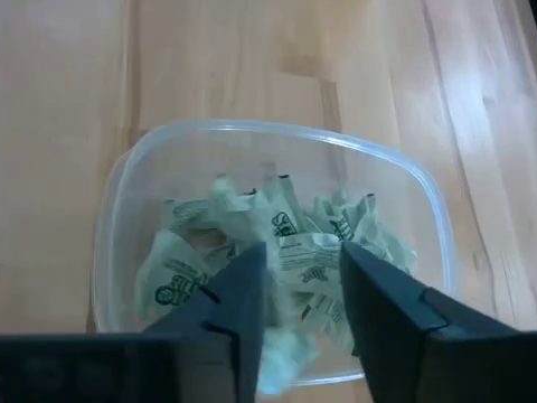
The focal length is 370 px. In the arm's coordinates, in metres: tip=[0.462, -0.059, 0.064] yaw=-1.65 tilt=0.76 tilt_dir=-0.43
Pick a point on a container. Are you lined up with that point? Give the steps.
Container: at (248, 150)
Where the gripper would land, going straight down: (253, 287)
Error right in the picture ~ -0.005 m
Error up in the picture ~ 0.071 m
Picture right, in the arm's axes = (cos(yaw), sin(yaw)) = (cos(-1.65), sin(-1.65)) = (-0.079, -0.997)
Picture up, in the arm's axes = (-sin(yaw), cos(yaw)) = (0.997, -0.079)
Move = error right * picture right + error up * picture up = -0.005 * (-0.079, -0.997) + 0.071 * (0.997, -0.079) = (0.071, -0.001) m
Goal = tip + move = (0.462, -0.059) + (0.071, -0.001) = (0.533, -0.060) m
Distance to move = sqrt(0.071**2 + (-0.001)**2) = 0.071 m
Lined up (within 0.02 m)? 0.071 >= 0.02, so no
